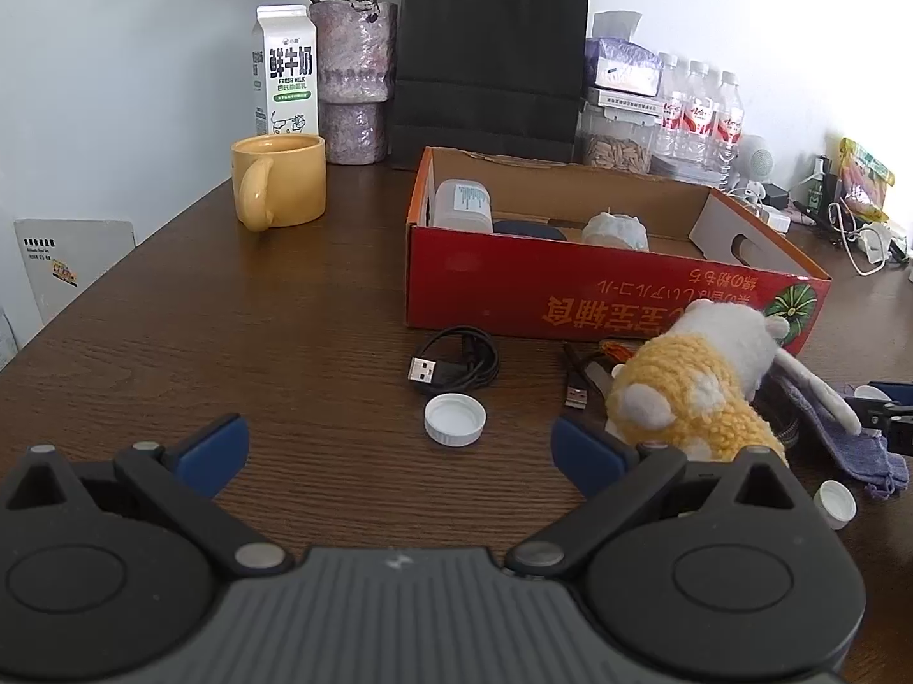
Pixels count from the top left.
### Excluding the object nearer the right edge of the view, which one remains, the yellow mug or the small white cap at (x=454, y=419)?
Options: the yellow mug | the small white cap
the yellow mug

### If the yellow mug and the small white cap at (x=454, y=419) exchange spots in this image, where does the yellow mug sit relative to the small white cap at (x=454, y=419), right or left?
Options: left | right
right

